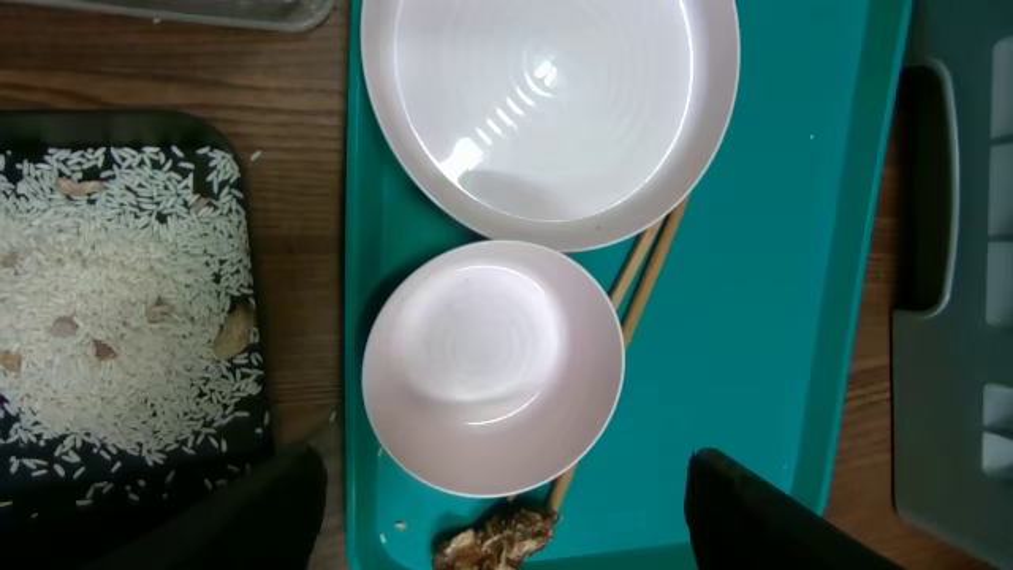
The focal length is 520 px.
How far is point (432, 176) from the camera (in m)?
0.246
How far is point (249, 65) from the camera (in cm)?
23.0
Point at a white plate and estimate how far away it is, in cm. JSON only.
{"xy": [554, 103], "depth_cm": 25.8}
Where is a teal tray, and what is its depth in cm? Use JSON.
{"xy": [739, 350], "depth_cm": 31.5}
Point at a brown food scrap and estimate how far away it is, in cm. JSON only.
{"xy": [233, 338], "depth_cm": 24.3}
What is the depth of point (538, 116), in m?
0.257
